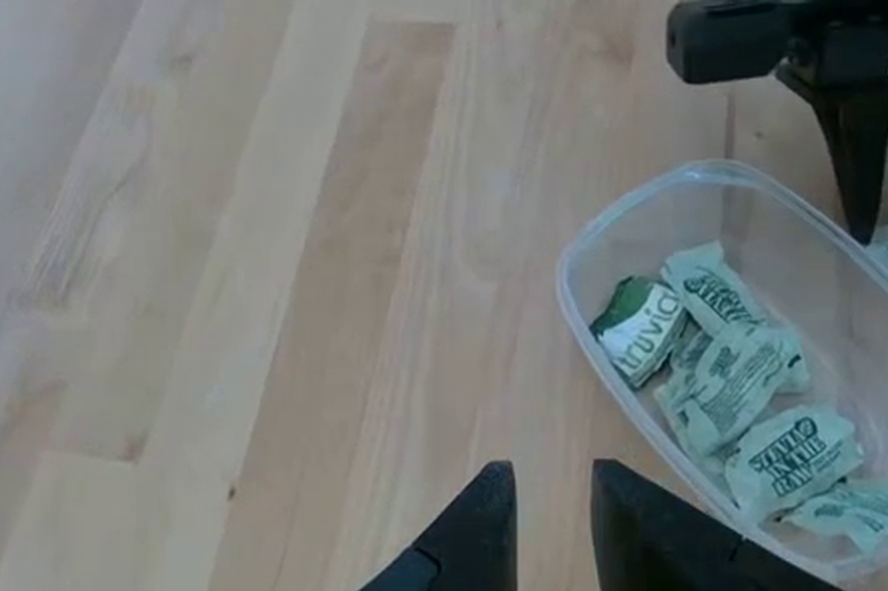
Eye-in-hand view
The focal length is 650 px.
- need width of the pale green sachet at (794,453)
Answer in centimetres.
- approximately 3.1 cm
